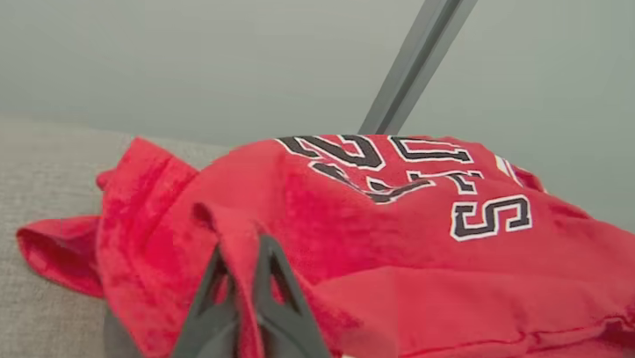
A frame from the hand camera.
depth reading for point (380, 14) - 55.0 centimetres
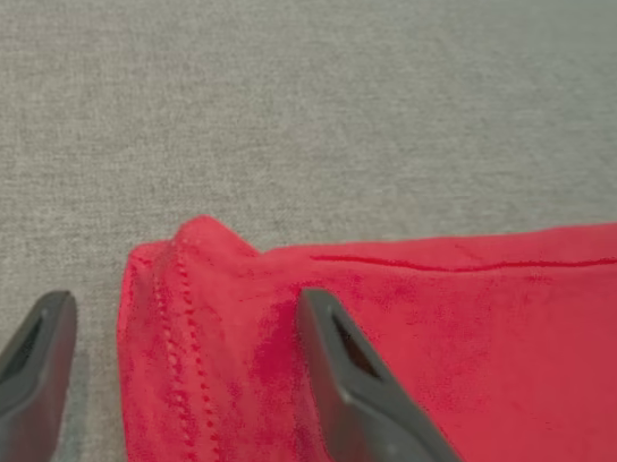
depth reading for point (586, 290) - 15.6 centimetres
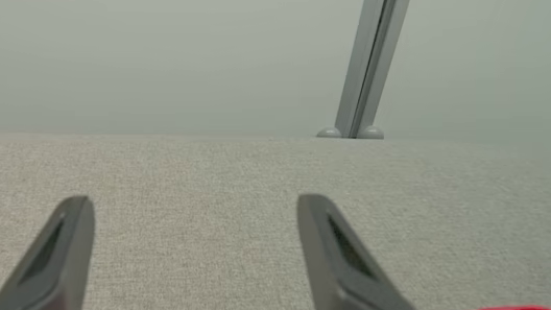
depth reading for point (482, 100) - 86.7 centimetres
